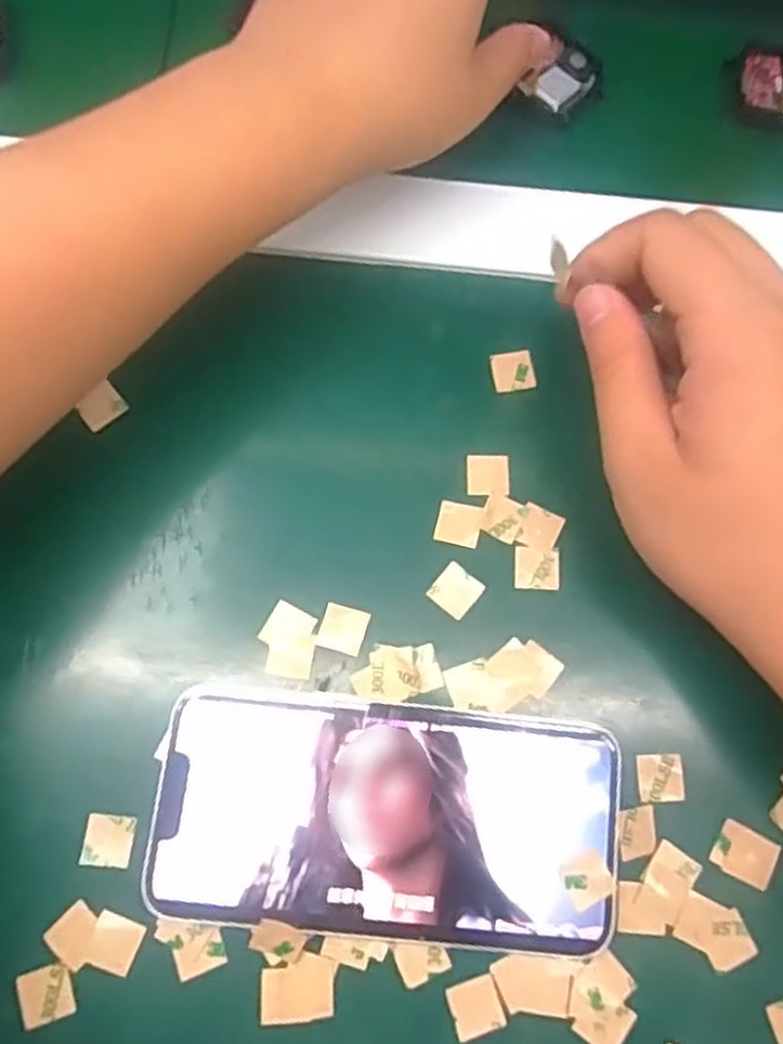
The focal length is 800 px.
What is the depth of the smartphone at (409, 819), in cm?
25.6
